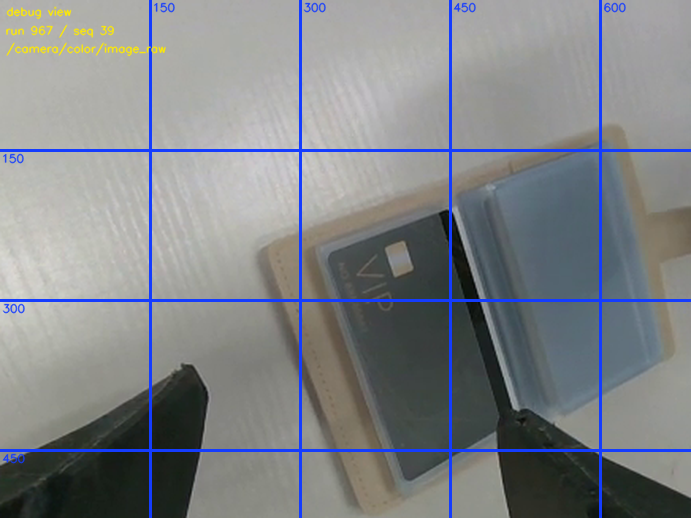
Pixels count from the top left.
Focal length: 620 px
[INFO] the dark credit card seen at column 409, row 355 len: 9 cm
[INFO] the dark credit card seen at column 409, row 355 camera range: 22 cm
